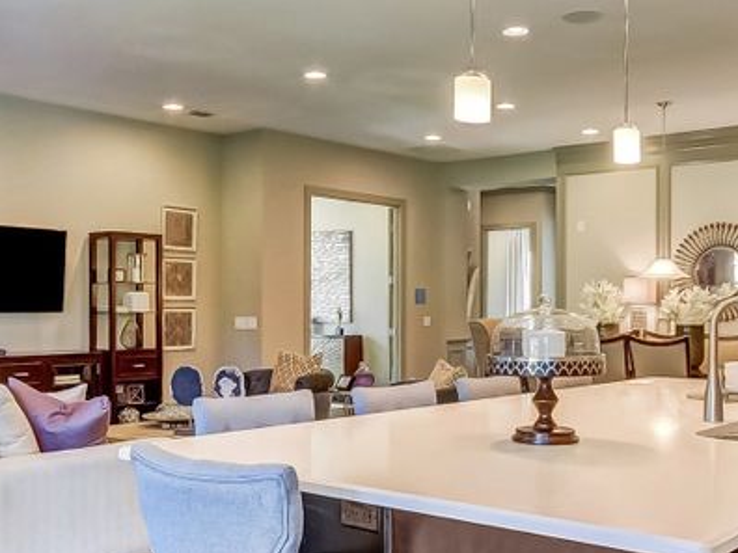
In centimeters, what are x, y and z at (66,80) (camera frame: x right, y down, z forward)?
(-227, -146, 701)

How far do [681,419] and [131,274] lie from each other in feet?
19.8

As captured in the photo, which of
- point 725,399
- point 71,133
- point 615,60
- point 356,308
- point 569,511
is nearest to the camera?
point 569,511

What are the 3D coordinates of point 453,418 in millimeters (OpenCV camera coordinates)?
(276, 459, 2995)

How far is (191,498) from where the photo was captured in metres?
1.81

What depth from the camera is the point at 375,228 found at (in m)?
11.5

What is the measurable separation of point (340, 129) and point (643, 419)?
6.27m

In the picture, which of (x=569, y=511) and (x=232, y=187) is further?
(x=232, y=187)

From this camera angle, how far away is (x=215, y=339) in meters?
9.04

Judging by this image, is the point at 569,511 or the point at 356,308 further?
the point at 356,308

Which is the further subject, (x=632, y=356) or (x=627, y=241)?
(x=627, y=241)

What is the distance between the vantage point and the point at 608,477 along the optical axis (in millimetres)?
1998

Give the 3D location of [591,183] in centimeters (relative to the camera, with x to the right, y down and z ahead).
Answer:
(238, -99, 988)

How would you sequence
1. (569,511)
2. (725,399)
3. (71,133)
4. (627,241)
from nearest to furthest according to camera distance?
1. (569,511)
2. (725,399)
3. (71,133)
4. (627,241)

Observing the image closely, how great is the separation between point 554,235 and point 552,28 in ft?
17.6

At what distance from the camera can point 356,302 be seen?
1168cm

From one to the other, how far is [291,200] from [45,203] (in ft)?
7.59

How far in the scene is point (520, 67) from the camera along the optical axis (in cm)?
656

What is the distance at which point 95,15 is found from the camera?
5.37 m

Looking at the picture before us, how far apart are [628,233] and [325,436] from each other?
298 inches

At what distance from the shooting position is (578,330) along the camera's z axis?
2340mm

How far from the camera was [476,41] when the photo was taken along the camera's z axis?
236 inches

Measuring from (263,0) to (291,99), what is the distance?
2.49 m
